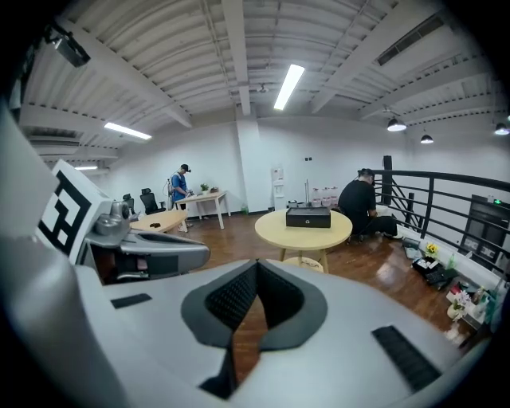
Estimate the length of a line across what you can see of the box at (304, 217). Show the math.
Physical span ≈ 23.6 cm
Opposite edges: (285, 217), (330, 217)
Span in pixels = 330 - 285 = 45 px
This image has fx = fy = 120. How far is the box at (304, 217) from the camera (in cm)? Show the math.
Depth = focal length · physical span / span in pixels = 120 · 23.6 / 45 = 62.9 cm
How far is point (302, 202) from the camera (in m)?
3.158
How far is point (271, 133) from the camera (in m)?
2.978
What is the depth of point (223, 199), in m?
3.310
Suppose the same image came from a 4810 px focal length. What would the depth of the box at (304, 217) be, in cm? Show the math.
Depth = focal length · physical span / span in pixels = 4810 · 23.6 / 45 = 2522.6 cm
